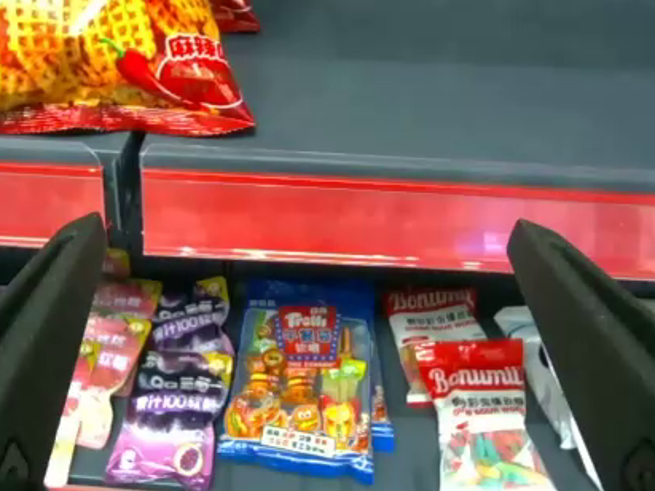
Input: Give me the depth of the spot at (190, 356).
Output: 52.7 centimeters
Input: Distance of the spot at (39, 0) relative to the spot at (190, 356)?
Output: 40.1 centimeters
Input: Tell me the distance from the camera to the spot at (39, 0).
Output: 18.4 centimeters
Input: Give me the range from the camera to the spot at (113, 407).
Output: 48.7 centimeters
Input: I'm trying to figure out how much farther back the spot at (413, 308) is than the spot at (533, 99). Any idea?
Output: 33.2 centimeters
